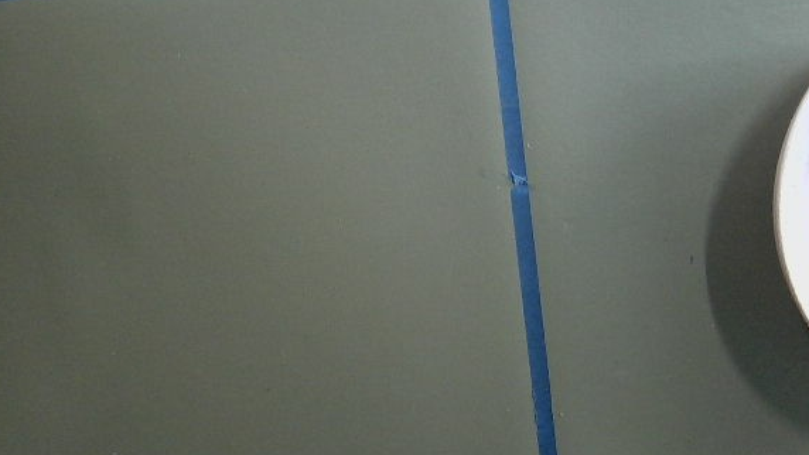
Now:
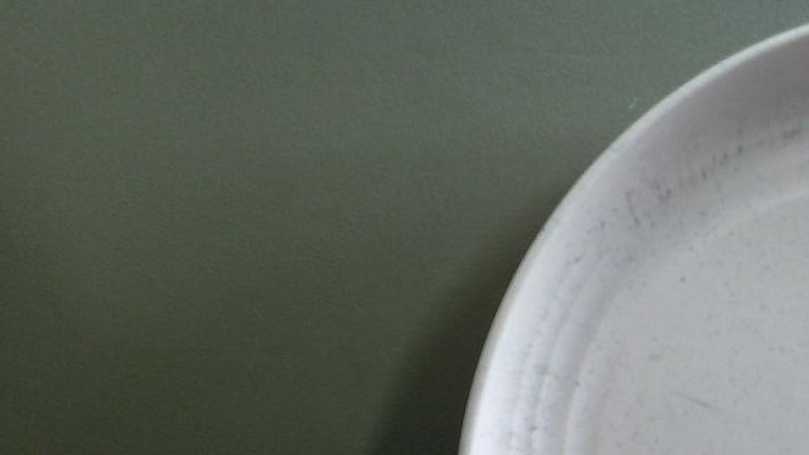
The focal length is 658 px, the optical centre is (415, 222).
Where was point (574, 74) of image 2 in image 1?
[803, 14]
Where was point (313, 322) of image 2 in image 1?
[682, 145]
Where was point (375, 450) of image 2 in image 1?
[714, 203]
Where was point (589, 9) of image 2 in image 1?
out of view
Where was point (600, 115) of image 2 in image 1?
out of view
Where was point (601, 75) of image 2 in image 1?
out of view
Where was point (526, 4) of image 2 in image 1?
out of view
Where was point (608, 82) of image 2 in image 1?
out of view
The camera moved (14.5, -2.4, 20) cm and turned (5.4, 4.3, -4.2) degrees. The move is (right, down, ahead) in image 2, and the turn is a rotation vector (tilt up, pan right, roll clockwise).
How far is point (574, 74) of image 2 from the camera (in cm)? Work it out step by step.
In image 1: (803, 14)
Lens distortion: small
With the camera's turn undone = (803, 14) rotated by (-5.4, -4.3, 4.2) degrees = (742, 112)
Shift in x = 742 - 574 = 168 px
Pixels from centre = 742 - 415 = 327 px
Depth = (focal length · move right - pixels from centre · move ahead) / shift = (658 · 14.5 - 327 · 20) / 168 = (9541 - 6540) / 168 = 3001 / 168 = 17.9 cm
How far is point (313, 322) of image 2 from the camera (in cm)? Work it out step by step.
In image 1: (682, 145)
Lens distortion: small
With the camera's turn undone = (682, 145) rotated by (-5.4, -4.3, 4.2) degrees = (627, 226)
Shift in x = 627 - 313 = 314 px
Pixels from centre = 627 - 415 = 212 px
Depth = (focal length · move right - pixels from centre · move ahead) / shift = (658 · 14.5 - 212 · 20) / 314 = (9541 - 4240) / 314 = 5301 / 314 = 16.9 cm
